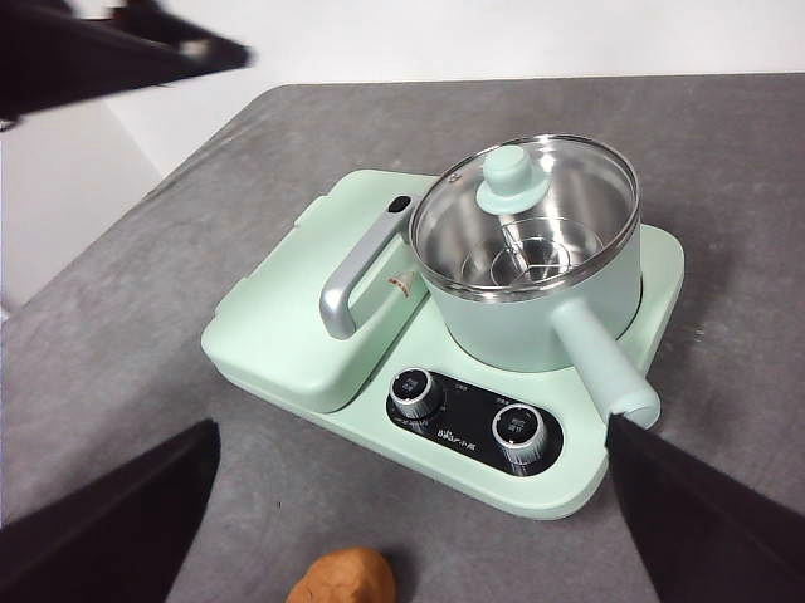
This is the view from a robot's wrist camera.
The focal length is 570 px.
> How much do the fingers need to go left or right to get in line with the potato located at [342, 577], in inches? Just the number. Count left as positive.
+1.8
> Report the distance the potato located at [342, 577] lies ahead of the fingertips along the gripper's heading. Answer in inches. Just the number.
6.7
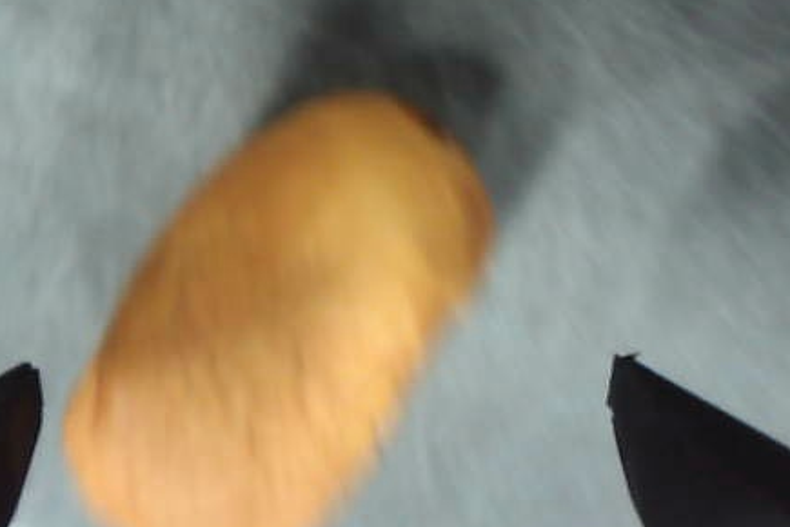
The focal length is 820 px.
> How much do the fingers need to go left or right to get in line with the potato located at [284, 324], in inches? Just the number. Use signs: + is left.
+0.3
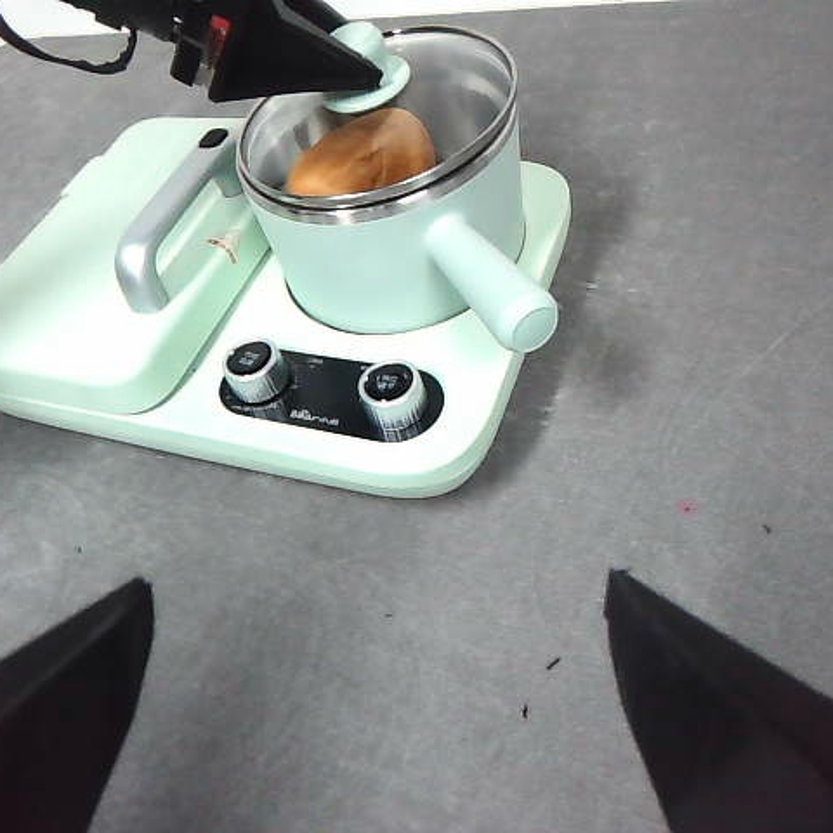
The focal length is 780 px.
> How much do the fingers need to go left or right to get in line with the potato located at [360, 153], in inches? Just the number. Count left as positive.
+0.4
